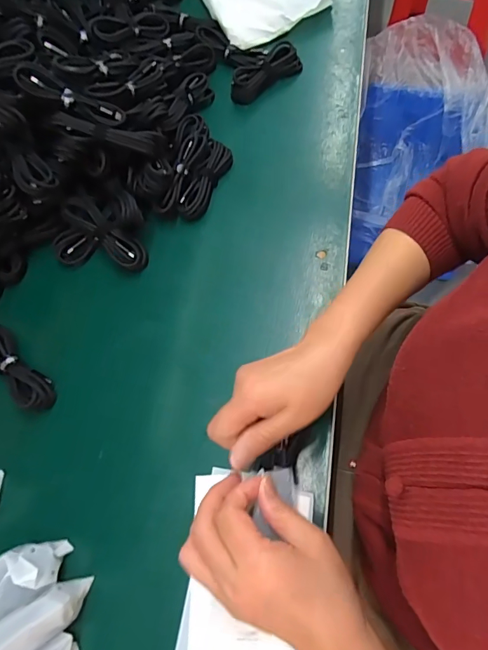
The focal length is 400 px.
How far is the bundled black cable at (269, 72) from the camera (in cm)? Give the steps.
Endpoints: (231, 79), (302, 66)
Real size ≈ 9.8 cm
Size in the image = √((302 - 231)² + (79 - 66)²) = 72 px
Distance from the camera = focal length × real size / size in the image = 400 × 9.8 / 72 = 54.4 cm
